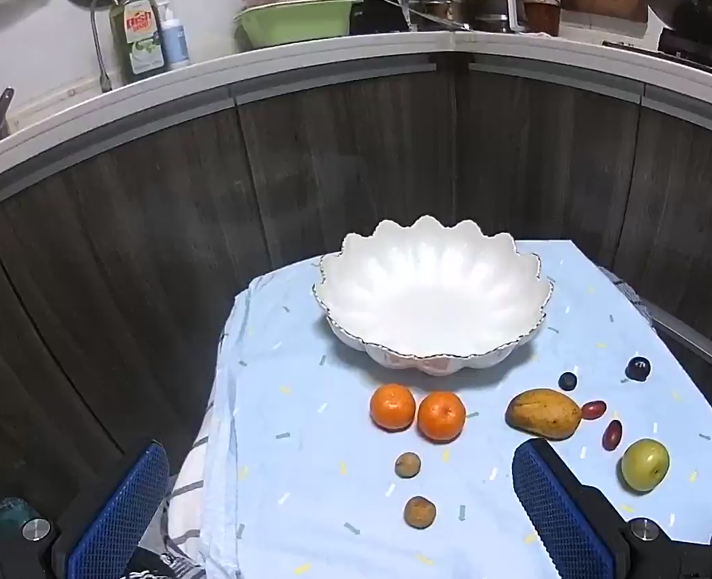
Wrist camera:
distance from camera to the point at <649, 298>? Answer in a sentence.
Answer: Its depth is about 57.6 centimeters.
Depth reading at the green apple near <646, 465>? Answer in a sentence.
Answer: It's roughly 28.1 centimeters from the lens.
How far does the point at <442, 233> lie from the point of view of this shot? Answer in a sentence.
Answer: The point at <442, 233> sits about 59.9 centimeters away.
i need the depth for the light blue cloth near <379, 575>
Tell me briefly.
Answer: Somewhere near 27.3 centimeters.
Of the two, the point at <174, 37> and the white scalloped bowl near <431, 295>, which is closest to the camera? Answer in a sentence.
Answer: The white scalloped bowl near <431, 295> is closer.
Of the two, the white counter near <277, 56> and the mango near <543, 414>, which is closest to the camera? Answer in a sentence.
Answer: The closer one is the mango.
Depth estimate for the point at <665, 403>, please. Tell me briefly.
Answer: 36.3 centimeters or so.
